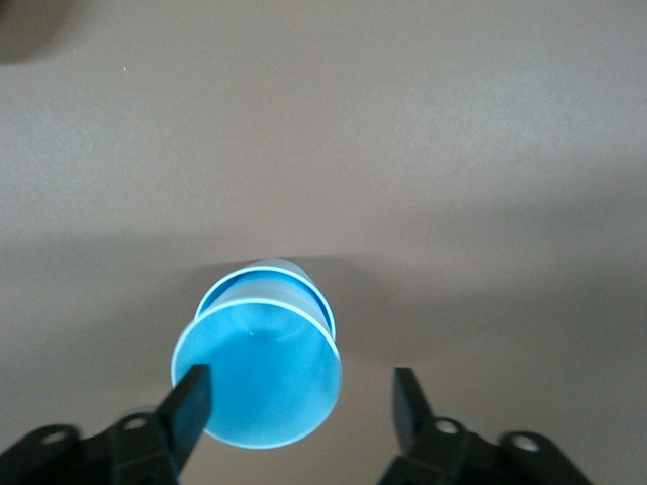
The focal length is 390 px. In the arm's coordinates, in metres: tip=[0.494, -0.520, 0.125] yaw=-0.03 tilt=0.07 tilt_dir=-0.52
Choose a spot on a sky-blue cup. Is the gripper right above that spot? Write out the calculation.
Sky-blue cup: at (261, 328)
Going straight down, the gripper lands at: (302, 319)
Gap right in the image: about -0.028 m
Gap up in the image: about -0.007 m
Image right, in the arm's axes = (cos(yaw), sin(yaw)) = (cos(-0.03), sin(-0.03)) = (1.000, -0.030)
Image up, in the arm's axes = (-sin(yaw), cos(yaw)) = (0.030, 1.000)
Move = gap right * image right + gap up * image up = -0.028 * (1.000, -0.030) + (-0.007) * (0.030, 1.000) = (-0.028, -0.006) m
Target = tip + move = (0.494, -0.520) + (-0.028, -0.006) = (0.466, -0.526) m
Length of the move = sqrt((-0.028)^2 + (-0.006)^2) = 0.029 m
Lined up (within 0.02 m)? 0.029 >= 0.02, so no
